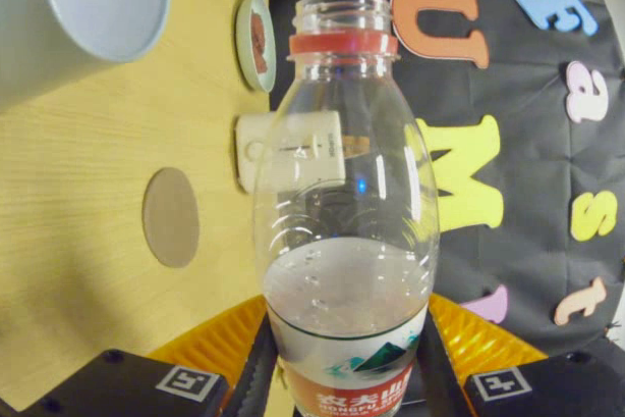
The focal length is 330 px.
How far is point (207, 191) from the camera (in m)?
0.370
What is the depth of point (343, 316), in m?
0.091
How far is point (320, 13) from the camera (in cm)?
8.9
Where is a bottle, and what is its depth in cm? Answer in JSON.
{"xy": [348, 236], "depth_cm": 8.9}
